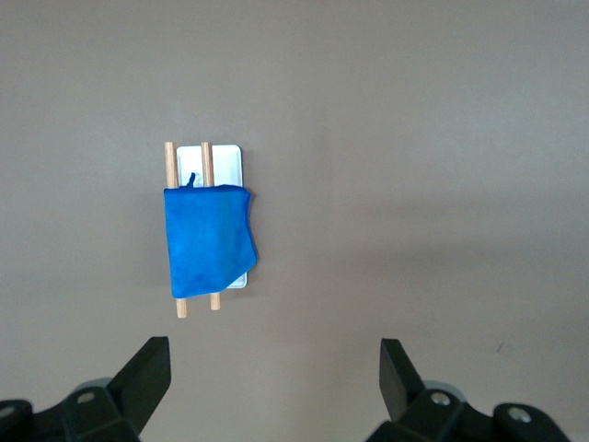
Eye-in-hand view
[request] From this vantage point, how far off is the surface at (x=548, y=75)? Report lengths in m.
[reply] The distance from the camera to the surface at (x=548, y=75) is 0.56 m.
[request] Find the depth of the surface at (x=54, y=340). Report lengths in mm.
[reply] Measured from the camera, the surface at (x=54, y=340) is 637 mm away.
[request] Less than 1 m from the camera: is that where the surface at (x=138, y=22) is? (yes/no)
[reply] Yes
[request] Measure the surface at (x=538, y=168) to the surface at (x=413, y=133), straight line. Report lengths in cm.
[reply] Measured point to point, the surface at (x=538, y=168) and the surface at (x=413, y=133) are 22 cm apart.
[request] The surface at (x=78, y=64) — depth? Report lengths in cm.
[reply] The surface at (x=78, y=64) lies at roughly 57 cm from the camera.
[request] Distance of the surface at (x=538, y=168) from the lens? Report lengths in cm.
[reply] The surface at (x=538, y=168) is at a depth of 58 cm.
